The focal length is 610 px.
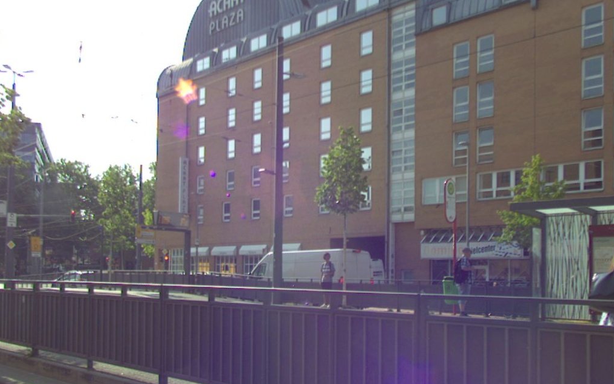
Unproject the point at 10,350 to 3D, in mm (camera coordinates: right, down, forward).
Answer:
(-4162, 2142, 8094)

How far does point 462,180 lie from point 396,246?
648cm

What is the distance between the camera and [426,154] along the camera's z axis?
41.0 m

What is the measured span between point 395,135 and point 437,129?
10.7 ft

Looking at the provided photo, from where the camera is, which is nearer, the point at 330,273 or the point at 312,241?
the point at 330,273

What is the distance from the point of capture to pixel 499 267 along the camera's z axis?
4403 centimetres

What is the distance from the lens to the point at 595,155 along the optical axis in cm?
3400

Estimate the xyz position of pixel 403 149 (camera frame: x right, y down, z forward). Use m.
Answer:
(6.57, -2.72, 42.44)

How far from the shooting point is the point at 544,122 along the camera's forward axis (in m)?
36.1

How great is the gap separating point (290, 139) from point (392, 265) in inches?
542

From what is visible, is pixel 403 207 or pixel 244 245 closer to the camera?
pixel 403 207

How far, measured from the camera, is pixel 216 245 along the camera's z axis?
54.8 metres

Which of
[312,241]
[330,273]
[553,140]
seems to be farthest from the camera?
[312,241]

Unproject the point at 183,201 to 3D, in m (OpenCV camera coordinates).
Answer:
(-11.89, 0.87, 57.83)

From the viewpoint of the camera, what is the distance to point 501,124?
1490 inches

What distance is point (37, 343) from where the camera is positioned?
7.41 metres

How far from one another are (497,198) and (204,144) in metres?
29.4

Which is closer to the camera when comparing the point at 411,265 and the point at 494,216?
the point at 494,216

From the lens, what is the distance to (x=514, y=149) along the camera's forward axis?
37.0 meters

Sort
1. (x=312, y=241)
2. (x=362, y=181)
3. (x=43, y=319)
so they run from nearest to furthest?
(x=43, y=319) → (x=362, y=181) → (x=312, y=241)

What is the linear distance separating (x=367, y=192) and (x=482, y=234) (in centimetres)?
2129

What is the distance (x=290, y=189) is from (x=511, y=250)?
1902cm

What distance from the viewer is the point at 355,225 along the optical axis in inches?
1747
